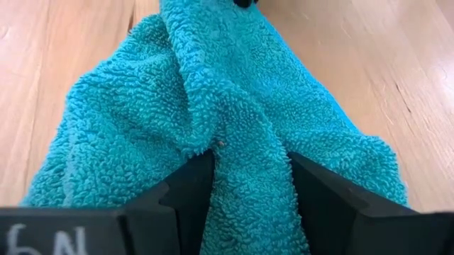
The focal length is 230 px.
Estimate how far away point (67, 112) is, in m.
0.088
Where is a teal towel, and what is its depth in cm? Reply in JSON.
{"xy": [203, 85], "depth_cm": 9.5}
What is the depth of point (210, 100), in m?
0.095
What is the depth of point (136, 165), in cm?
8.7
